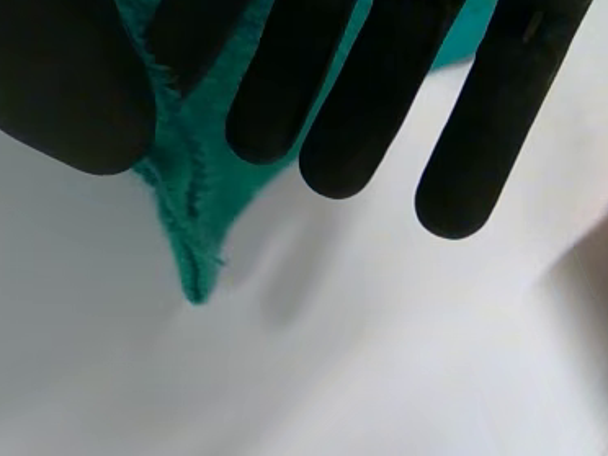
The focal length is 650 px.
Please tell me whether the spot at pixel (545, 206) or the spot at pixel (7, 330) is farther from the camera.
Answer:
The spot at pixel (545, 206) is the farther one.
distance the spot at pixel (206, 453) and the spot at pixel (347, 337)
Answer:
The distance is about 5.5 centimeters.
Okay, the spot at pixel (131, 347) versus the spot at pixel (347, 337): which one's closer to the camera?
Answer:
It looks like the spot at pixel (131, 347) is nearer.
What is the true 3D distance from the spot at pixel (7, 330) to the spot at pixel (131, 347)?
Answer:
Looks like 3.1 centimeters.
